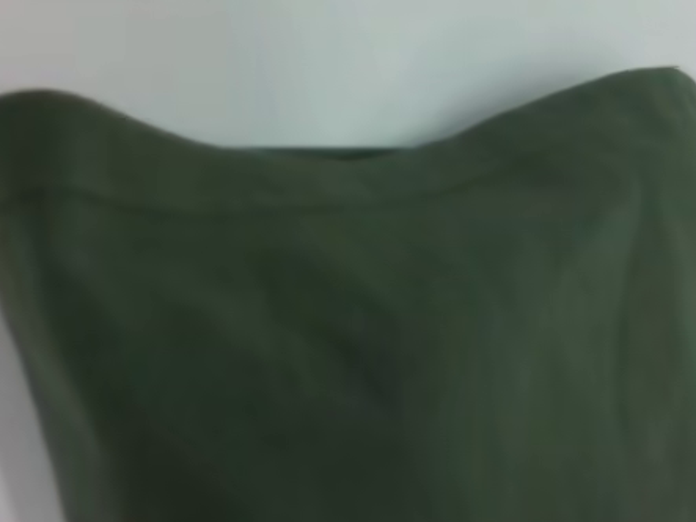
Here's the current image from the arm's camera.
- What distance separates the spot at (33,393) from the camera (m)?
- 0.176 meters
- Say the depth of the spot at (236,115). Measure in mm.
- 228 millimeters
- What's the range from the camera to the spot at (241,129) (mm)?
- 228 millimeters
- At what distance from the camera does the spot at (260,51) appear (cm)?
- 23.9 centimeters
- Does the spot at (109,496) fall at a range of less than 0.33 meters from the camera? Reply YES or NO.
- YES
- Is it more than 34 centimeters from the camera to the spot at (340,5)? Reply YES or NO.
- NO
